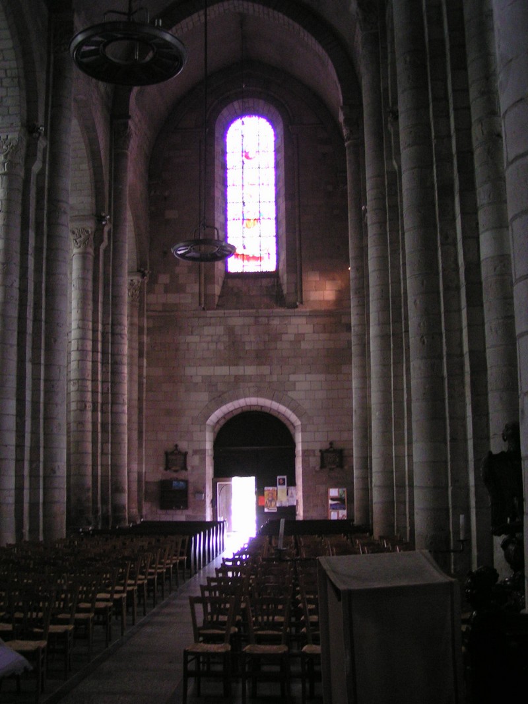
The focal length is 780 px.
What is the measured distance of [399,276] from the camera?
16672 millimetres

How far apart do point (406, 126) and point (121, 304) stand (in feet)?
42.1

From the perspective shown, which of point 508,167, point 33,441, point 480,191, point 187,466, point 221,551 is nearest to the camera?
point 508,167

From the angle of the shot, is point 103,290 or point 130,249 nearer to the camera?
point 103,290

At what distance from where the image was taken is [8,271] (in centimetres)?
1593

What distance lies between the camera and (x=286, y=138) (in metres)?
28.4

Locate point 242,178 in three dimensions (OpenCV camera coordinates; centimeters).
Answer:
(-80, -650, 2917)

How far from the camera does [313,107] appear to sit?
2827 cm

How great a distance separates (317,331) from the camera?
27.0 m

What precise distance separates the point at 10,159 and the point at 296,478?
15.4 m

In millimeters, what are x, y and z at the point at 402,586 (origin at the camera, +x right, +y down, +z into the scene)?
(603, 1017, 3383)

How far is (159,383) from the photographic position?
2727 centimetres

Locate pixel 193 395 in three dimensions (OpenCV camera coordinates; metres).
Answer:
(-2.47, 1.52, 27.14)

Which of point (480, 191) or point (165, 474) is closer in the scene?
point (480, 191)

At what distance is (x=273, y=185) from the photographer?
29.0 m

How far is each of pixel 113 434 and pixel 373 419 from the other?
8.85m

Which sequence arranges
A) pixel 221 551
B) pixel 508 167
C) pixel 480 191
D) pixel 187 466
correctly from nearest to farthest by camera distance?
pixel 508 167 < pixel 480 191 < pixel 221 551 < pixel 187 466

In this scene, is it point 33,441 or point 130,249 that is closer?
point 33,441

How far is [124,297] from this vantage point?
2350 centimetres

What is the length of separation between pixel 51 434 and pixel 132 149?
490 inches

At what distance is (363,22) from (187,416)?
14130 mm

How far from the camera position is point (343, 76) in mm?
23031

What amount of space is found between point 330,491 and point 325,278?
288 inches
